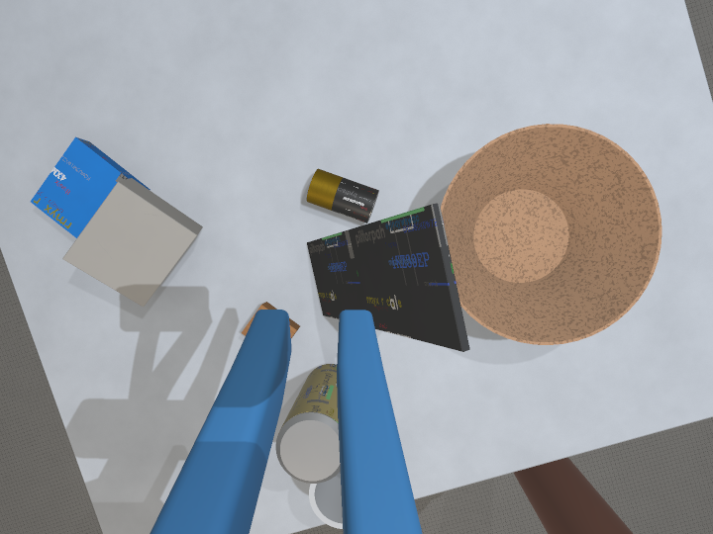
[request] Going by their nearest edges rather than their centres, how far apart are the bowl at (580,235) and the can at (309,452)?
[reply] 12.3 centimetres.
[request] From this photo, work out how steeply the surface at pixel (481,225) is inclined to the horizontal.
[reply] 1 degree.
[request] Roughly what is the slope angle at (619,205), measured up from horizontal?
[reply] 59 degrees.
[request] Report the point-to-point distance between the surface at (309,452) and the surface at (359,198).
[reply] 21.7 centimetres.
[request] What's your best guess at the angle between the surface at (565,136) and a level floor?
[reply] 60 degrees.
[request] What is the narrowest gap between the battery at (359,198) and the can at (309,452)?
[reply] 14.3 centimetres.
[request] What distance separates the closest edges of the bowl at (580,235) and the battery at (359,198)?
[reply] 6.8 centimetres.
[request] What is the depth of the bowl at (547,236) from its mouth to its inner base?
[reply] 6.9 centimetres.
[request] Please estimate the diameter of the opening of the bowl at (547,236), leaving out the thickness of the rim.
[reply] 17.2 centimetres.
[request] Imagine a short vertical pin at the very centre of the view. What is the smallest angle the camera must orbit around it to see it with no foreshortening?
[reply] 85 degrees.
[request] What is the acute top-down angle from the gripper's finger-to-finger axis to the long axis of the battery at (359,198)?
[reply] 19 degrees.
